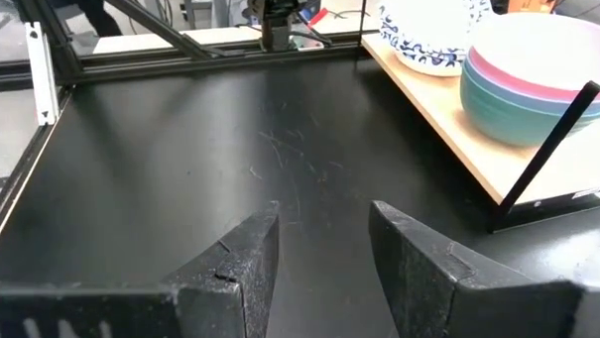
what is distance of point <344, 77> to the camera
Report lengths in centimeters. 55.8
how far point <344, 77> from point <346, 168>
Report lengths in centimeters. 21.8
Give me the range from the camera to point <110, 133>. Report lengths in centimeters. 45.1
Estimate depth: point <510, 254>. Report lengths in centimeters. 32.5
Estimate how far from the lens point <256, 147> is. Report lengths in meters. 0.433
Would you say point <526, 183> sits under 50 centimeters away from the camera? yes
